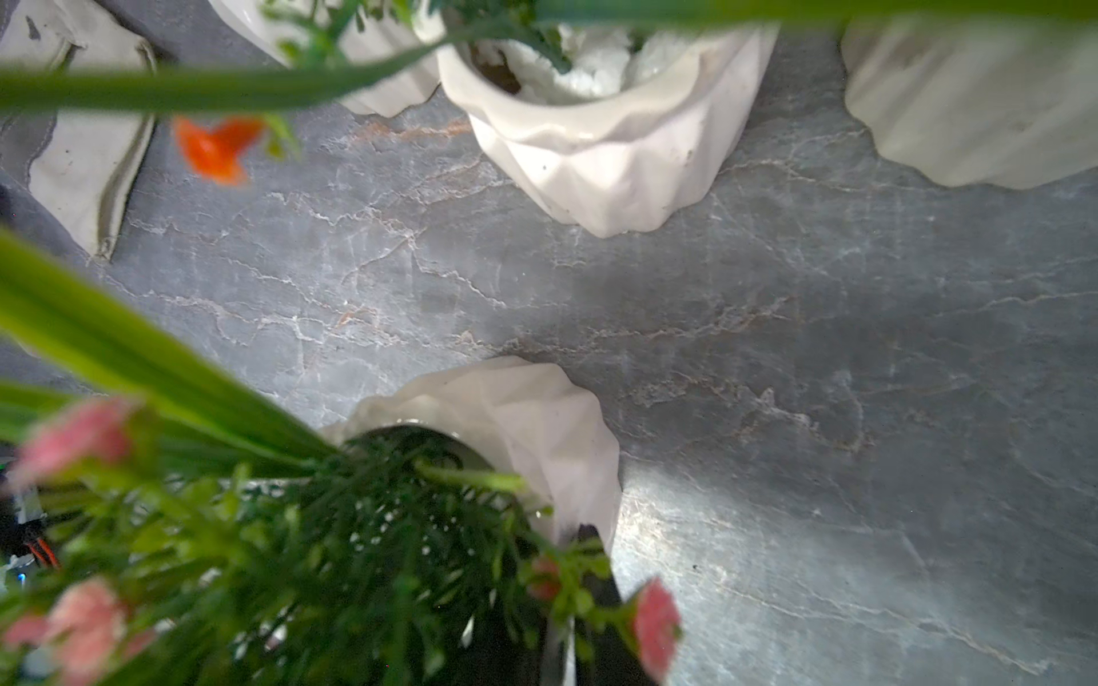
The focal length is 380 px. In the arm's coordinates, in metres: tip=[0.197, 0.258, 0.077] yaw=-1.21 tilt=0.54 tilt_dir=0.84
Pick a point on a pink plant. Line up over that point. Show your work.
Pink plant: at (657, 620)
Going straight down, the gripper lands at: (597, 467)
Error right in the picture: about 0.025 m
Error up in the picture: about 0.007 m (as if seen from straight overhead; perspective puts the point's pixel below the landing spot)
Picture right, in the arm's axes = (cos(yaw), sin(yaw)) = (cos(-1.21), sin(-1.21)) = (0.353, -0.936)
Picture up, in the arm's axes = (-sin(yaw), cos(yaw)) = (0.936, 0.353)
Move = error right * picture right + error up * picture up = 0.025 * (0.353, -0.936) + 0.007 * (0.936, 0.353) = (0.015, -0.021) m
Target = tip + move = (0.197, 0.258) + (0.015, -0.021) = (0.212, 0.237) m
Distance to move = sqrt(0.015^2 + (-0.021)^2) = 0.026 m
Lined up to begin with (within 0.02 m)? 0.026 >= 0.02, so no
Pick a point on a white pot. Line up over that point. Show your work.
White pot: at (974, 101)
Going straight down, the gripper lands at: (597, 467)
Error right in the picture: about 0.101 m
Error up in the picture: about 0.106 m
Picture right, in the arm's axes = (cos(yaw), sin(yaw)) = (cos(-1.21), sin(-1.21)) = (0.353, -0.936)
Picture up, in the arm's axes = (-sin(yaw), cos(yaw)) = (0.936, 0.353)
Move = error right * picture right + error up * picture up = 0.101 * (0.353, -0.936) + 0.106 * (0.936, 0.353) = (0.135, -0.057) m
Target = tip + move = (0.197, 0.258) + (0.135, -0.057) = (0.332, 0.201) m
Distance to move = sqrt(0.135^2 + (-0.057)^2) = 0.147 m
Lined up to begin with (within 0.02 m)? 0.147 >= 0.02, so no
